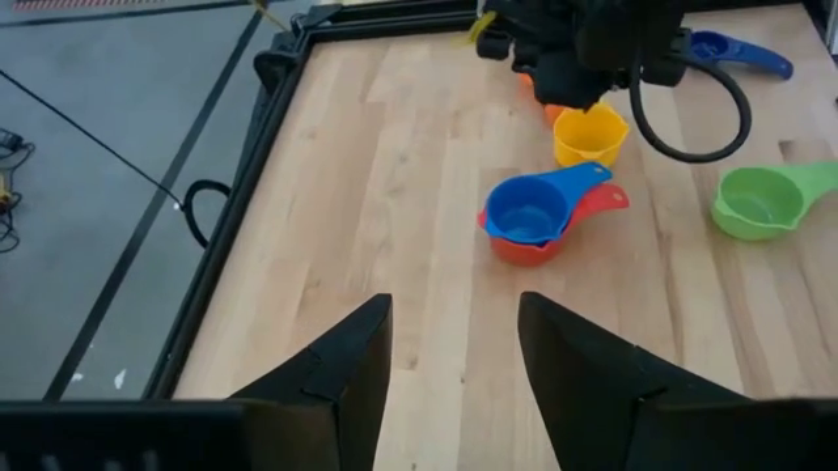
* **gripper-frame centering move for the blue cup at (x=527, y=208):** 10.0 cm to the right; 6.7 cm down
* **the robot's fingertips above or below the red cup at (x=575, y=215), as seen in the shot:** below
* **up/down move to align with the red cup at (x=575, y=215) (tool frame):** 6.2 cm down
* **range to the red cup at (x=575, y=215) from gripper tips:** 33.1 cm
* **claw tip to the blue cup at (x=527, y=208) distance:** 35.8 cm
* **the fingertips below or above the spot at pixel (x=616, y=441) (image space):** above
